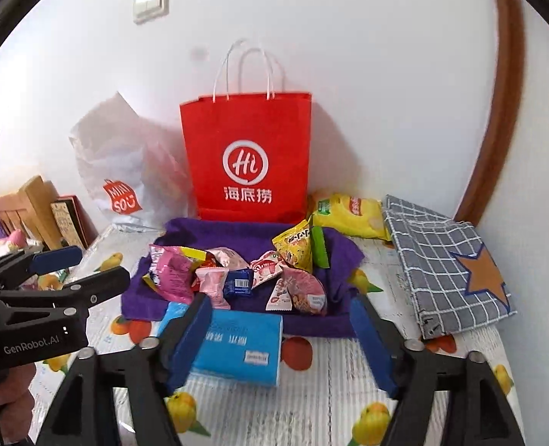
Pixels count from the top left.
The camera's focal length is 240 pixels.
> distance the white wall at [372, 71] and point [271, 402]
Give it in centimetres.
57.3 cm
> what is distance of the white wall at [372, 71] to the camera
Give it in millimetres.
366 mm
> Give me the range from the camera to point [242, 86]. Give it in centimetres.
41.6 cm
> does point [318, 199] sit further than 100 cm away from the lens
no
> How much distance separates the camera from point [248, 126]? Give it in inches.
14.5 in
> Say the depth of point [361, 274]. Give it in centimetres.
39.2 cm
